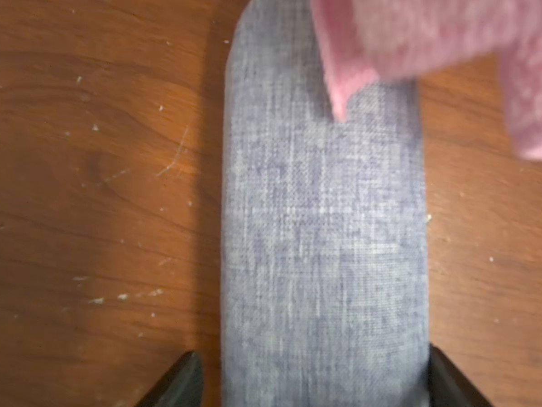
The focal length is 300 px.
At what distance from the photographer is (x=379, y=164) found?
3.05 inches

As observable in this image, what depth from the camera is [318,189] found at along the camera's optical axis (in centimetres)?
7.9

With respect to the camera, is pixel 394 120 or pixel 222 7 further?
pixel 222 7

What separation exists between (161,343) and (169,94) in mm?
83

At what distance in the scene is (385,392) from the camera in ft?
0.25

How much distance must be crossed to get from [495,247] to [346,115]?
0.297ft

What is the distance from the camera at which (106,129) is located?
11.8cm

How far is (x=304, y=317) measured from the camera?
80 mm

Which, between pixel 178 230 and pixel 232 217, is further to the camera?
pixel 178 230

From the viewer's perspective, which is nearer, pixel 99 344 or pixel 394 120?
pixel 394 120

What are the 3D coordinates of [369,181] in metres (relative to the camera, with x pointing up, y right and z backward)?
(0.006, 0.026, -0.077)

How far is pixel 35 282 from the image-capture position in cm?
11.6

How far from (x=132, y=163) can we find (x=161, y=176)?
1.1 centimetres

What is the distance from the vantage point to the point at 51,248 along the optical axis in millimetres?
116

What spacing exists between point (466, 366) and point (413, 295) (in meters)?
0.06

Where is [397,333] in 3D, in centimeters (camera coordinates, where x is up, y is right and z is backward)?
(-3.1, 3.3, -7.7)

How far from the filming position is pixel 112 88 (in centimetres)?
11.9

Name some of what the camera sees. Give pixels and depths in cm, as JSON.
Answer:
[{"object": "eyeglass case", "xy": [323, 235], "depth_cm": 7.9}]
